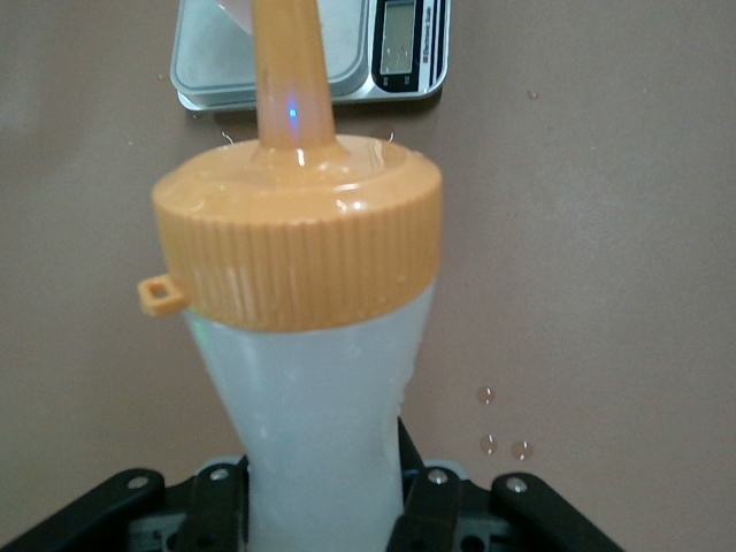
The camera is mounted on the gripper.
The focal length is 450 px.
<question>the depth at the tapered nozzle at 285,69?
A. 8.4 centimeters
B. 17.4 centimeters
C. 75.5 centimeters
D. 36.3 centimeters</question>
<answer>A</answer>
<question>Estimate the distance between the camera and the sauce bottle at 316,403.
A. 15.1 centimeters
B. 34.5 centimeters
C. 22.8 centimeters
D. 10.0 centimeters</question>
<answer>D</answer>
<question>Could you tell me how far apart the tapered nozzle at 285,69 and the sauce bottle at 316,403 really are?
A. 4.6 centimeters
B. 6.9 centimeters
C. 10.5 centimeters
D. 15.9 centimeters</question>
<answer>B</answer>
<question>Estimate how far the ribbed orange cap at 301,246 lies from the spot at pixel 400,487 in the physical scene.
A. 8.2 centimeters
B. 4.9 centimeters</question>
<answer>A</answer>
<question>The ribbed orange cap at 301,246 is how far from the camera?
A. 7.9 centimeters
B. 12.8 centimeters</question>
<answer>A</answer>
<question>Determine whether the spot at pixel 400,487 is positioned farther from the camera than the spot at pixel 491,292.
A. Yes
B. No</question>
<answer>B</answer>
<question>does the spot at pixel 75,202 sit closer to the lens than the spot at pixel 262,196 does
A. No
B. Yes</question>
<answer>A</answer>
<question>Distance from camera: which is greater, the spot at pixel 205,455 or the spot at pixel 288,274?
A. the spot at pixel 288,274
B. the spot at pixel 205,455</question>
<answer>B</answer>
